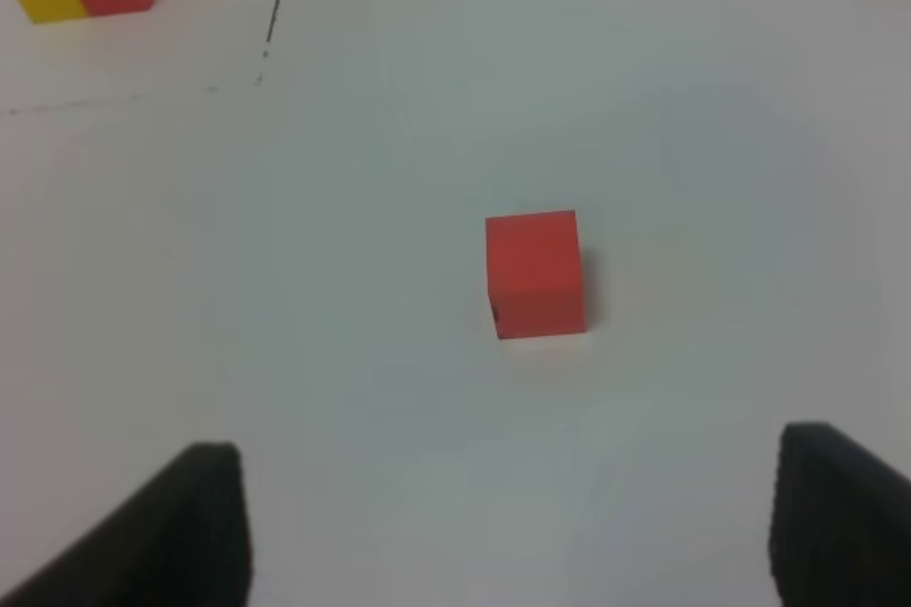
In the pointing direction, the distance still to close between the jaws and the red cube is 0.234 meters.
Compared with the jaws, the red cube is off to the right.
